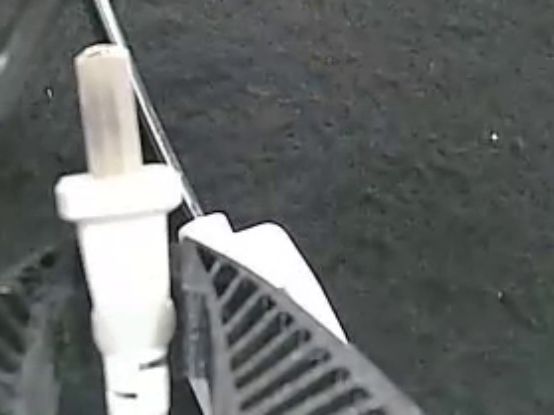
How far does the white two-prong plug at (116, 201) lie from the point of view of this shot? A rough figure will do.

12 centimetres.

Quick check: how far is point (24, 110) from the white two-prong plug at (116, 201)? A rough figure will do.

10 centimetres.

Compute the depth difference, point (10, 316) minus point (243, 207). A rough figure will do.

-10 centimetres.

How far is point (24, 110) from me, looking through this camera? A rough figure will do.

20 centimetres.

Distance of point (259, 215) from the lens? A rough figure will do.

21 centimetres.

